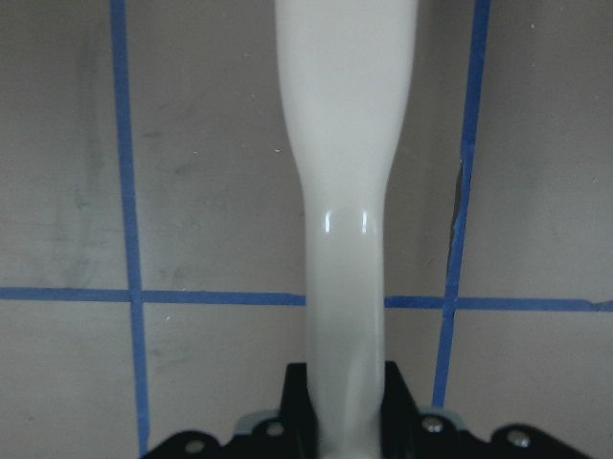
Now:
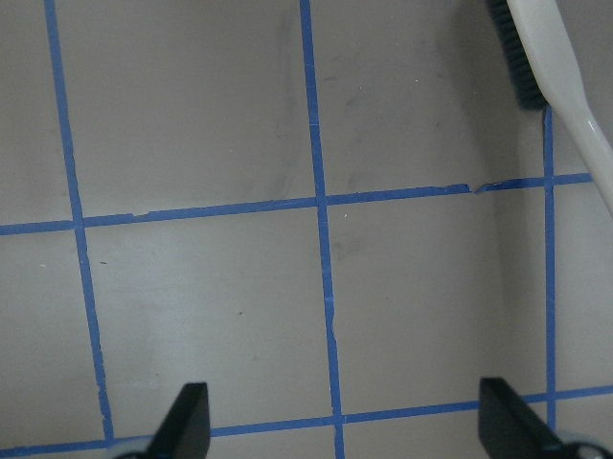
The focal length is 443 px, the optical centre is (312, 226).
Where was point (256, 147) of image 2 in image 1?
[47, 218]
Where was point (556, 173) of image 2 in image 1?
[460, 294]
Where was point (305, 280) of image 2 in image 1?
[114, 388]
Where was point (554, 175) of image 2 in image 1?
[458, 296]
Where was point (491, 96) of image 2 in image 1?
hidden
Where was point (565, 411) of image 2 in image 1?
out of view
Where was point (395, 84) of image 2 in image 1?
[242, 153]
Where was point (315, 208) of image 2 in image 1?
[128, 304]
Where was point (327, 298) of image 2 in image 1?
[142, 412]
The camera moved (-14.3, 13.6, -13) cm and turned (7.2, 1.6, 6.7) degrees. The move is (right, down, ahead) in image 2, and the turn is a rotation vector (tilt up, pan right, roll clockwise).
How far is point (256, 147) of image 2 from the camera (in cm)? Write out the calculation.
In image 1: (47, 218)
Lens distortion: small
Corrected for the turn = (47, 218) rotated by (-7.2, -1.6, -6.7) degrees = (31, 307)
Disparity in x = 31 - 256 = -225 px
Pixels from centre = 31 - 312 = -281 px
Depth = (focal length * move right - pixels from centre * move ahead) / disparity = (443 * (-14.3) - (-281) * (-13)) / (-225) = (-6334.9 - 3653) / (-225) = -9987.9 / (-225) = 44.4 cm
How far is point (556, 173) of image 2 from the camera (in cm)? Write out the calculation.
In image 1: (460, 294)
Lens distortion: small
Corrected for the turn = (460, 294) rotated by (-7.2, -1.6, -6.7) degrees = (460, 334)
Disparity in y = 334 - 173 = 161 px
Pixels from centre = 334 - 226 = 108 px
Depth = (focal length * move down - pixels from centre * move ahead) / disparity = (443 * 13.6 - 108 * (-13)) / 161 = (6024.8 - (-1404)) / 161 = 7428.8 / 161 = 46.1 cm
